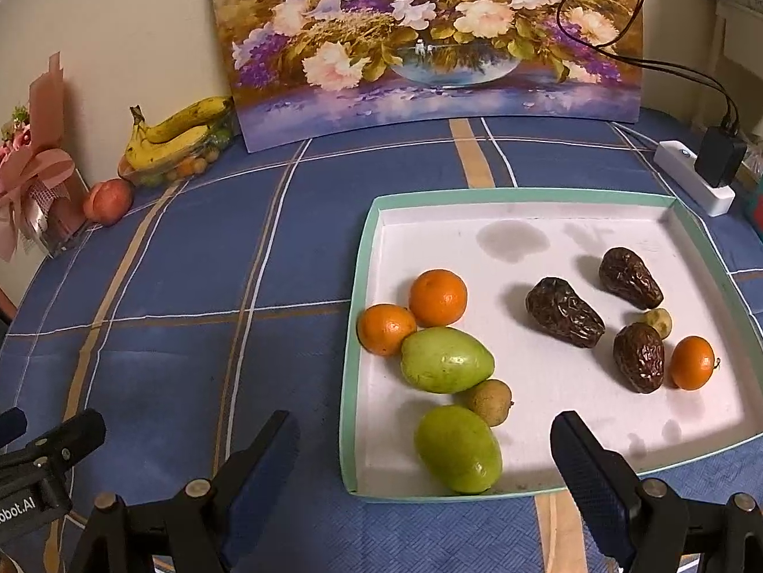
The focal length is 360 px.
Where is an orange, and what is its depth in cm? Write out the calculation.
Location: (439, 293)
Endpoints: (409, 300), (466, 295)
Apparent span = √((466 - 409)² + (300 - 295)²) = 57 px
True span ≈ 3.6 cm
Depth = focal length × true span / apparent span = 360 × 3.6 / 57 = 22.7 cm
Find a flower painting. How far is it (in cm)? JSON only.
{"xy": [345, 24], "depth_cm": 32.2}
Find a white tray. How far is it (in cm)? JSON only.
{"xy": [503, 238], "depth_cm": 28.2}
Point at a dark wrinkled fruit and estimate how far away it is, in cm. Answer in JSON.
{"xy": [555, 304], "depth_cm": 20.8}
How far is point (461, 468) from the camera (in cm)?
15.6
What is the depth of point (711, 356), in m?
0.171
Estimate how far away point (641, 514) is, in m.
0.060
